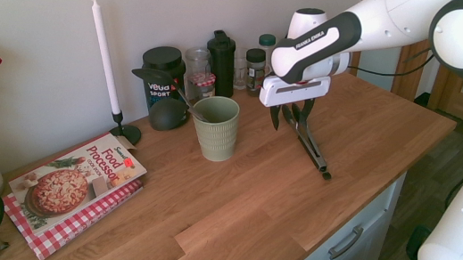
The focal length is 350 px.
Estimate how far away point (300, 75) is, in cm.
73.7
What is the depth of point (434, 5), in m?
0.483
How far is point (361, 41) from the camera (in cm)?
59.1
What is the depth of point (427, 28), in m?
0.517
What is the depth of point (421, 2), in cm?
49.3
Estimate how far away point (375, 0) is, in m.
0.573
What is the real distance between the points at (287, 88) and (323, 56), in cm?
27.4
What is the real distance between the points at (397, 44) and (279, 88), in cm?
36.6
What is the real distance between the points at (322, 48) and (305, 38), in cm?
4.7
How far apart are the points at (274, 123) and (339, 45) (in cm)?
42.4
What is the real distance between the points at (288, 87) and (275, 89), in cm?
4.1
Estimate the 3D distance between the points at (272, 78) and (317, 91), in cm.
14.6
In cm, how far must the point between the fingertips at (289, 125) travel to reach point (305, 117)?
5.1
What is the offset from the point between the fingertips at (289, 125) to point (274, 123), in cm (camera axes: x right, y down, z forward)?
-4.7, -0.8, -2.4
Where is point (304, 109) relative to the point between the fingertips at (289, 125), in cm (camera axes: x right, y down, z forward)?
4.0, -4.5, -1.5
